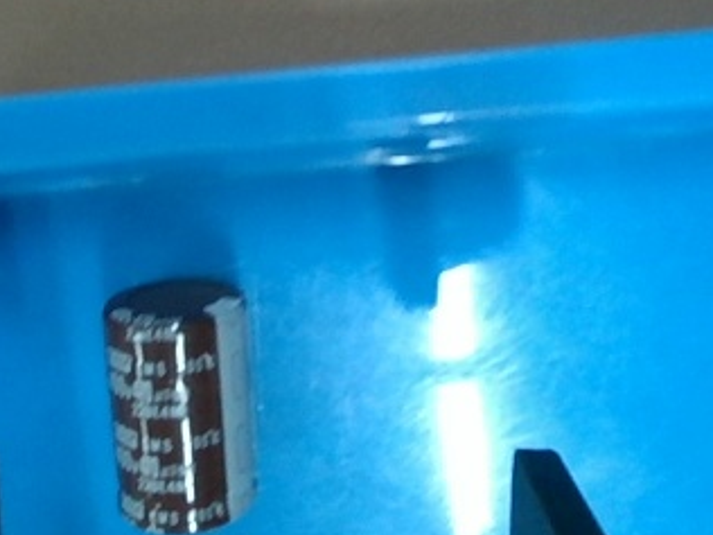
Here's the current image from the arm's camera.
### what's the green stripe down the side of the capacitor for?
The stripe isn't green, it's a light grey or white, and on a capacitor like this it usually marks the negative side.

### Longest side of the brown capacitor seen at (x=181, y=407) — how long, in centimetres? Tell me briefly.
I'd guess 5.2 centimeters.

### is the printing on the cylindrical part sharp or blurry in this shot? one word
Blurry

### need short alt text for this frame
Capacitor in a shiny blue tray

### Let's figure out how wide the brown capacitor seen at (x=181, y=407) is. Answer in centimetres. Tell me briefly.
Looks like 2.8 centimeters.

